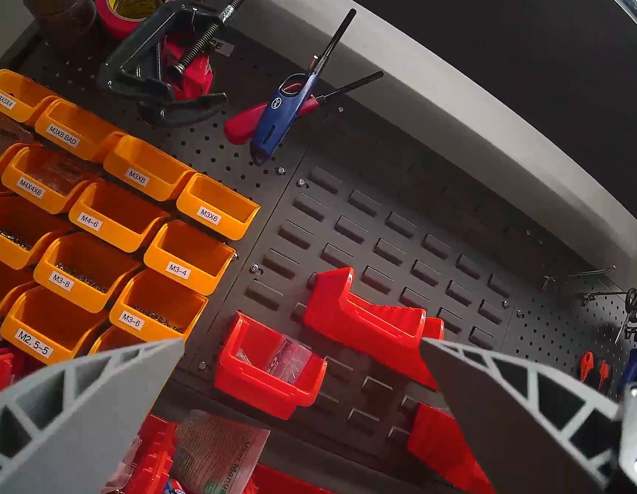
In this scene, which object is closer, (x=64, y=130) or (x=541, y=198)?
(x=64, y=130)

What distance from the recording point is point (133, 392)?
0.264 ft

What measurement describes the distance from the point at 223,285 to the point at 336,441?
0.282m

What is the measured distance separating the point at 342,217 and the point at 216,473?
385 millimetres

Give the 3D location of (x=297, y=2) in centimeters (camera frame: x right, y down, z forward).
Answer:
(-4.2, -53.5, 74.1)

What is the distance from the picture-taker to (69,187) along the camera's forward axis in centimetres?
41.4

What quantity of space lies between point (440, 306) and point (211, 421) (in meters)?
0.392

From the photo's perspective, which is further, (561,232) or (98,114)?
(561,232)

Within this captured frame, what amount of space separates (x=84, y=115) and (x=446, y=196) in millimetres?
584

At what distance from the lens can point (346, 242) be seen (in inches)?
22.17

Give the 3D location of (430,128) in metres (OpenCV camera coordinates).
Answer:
(0.247, -0.258, 0.780)

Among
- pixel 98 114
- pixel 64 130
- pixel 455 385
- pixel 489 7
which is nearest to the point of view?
pixel 455 385

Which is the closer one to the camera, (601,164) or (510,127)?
(601,164)

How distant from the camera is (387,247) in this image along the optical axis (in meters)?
0.581

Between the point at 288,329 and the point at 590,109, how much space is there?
66.1cm

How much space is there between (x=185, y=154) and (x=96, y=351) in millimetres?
296

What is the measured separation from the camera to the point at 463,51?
62.9 centimetres

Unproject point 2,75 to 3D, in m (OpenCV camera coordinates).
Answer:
(-0.420, -0.230, 0.389)

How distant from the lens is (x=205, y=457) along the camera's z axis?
38.1 cm

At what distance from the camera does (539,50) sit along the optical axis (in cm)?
55.1

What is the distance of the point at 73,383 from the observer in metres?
0.067

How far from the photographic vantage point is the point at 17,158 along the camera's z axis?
1.240 ft

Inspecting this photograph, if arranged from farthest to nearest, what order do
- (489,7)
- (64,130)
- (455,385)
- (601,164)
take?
(601,164) > (489,7) > (64,130) > (455,385)
